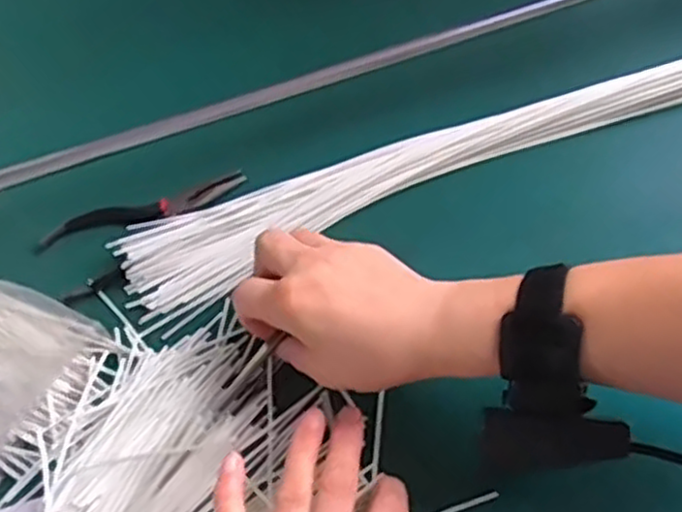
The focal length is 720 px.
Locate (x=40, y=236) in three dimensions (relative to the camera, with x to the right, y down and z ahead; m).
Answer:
(-0.189, -0.014, 0.500)

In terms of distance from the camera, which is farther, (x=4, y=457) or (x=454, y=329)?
(x=4, y=457)

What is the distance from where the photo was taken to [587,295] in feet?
1.00

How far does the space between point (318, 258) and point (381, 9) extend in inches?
15.87

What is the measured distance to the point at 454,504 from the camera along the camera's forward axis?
37.5cm

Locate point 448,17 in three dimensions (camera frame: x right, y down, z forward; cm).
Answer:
(10.4, -23.2, 67.9)

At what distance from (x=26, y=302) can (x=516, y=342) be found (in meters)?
0.31

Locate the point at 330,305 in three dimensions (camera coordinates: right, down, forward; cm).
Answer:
(-0.3, 2.3, 35.1)

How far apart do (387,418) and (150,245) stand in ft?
0.61

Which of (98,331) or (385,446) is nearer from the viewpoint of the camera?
(385,446)

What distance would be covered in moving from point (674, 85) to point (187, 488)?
1.268ft

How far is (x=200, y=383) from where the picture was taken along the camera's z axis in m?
0.42

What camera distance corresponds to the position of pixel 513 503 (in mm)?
371

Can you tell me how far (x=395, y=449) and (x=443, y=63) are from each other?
0.27 meters

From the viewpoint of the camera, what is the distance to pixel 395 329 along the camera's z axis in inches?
13.28

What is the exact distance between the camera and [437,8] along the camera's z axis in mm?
677

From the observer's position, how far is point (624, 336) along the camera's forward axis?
29.5cm

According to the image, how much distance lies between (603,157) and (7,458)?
0.39m

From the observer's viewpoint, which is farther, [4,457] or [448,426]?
[4,457]

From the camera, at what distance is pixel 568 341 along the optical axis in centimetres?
30.4

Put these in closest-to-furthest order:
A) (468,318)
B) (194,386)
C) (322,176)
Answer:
(468,318)
(194,386)
(322,176)

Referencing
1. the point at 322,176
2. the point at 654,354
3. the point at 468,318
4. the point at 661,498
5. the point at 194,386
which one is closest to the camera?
the point at 654,354

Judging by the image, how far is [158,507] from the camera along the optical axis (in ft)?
1.26
